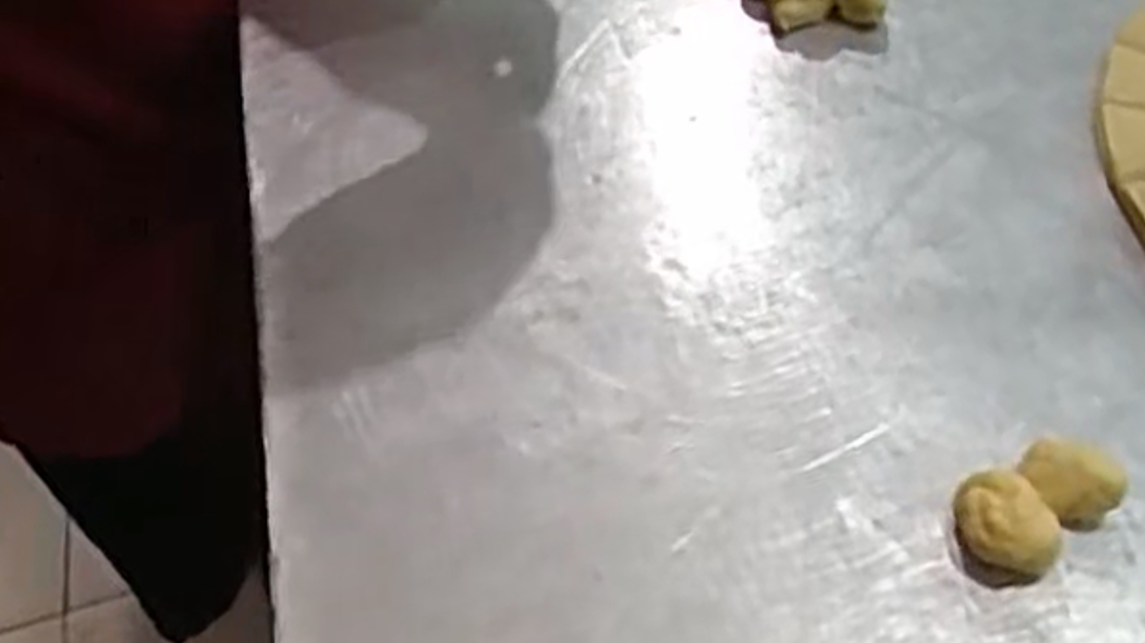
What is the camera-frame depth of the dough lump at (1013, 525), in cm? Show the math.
Edge pixels: (1007, 467), (1007, 578)
Actual size across the line of sight ~ 3.9 cm
Size in pixels = 578 - 467 = 111 px
Focal length ~ 1250 px
Distance from the camera = focal length * actual size / size in pixels = 1250 * 3.9 / 111 = 43.9 cm
